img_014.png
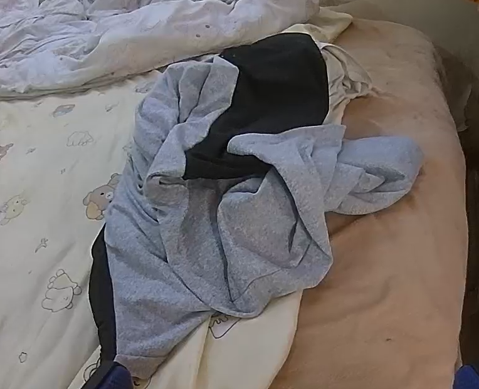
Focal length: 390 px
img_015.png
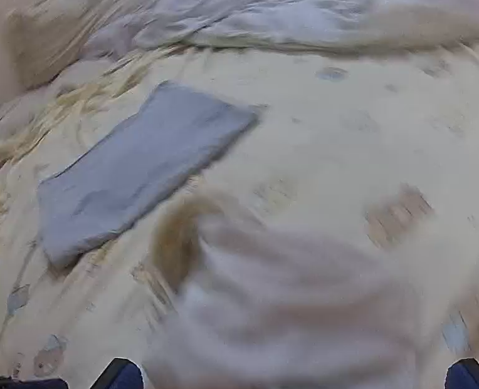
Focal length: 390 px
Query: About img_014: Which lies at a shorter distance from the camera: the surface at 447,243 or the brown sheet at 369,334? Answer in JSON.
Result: {"estimate": "brown sheet at 369,334"}
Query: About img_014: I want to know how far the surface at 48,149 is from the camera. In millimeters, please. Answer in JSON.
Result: {"estimate_mm": 499}
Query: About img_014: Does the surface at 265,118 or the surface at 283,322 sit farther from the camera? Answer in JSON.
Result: {"estimate": "surface at 265,118"}
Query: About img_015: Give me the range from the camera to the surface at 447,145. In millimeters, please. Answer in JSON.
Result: {"estimate_mm": 352}
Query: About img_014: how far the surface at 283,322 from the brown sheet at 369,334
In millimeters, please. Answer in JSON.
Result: {"estimate_mm": 59}
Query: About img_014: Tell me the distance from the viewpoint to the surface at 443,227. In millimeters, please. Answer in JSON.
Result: {"estimate_mm": 308}
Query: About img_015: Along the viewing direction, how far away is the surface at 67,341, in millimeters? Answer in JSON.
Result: {"estimate_mm": 351}
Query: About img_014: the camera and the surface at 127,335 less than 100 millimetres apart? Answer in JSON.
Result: {"estimate": false}
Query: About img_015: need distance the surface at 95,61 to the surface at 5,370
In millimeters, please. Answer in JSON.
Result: {"estimate_mm": 1171}
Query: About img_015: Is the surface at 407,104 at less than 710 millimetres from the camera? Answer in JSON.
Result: {"estimate": true}
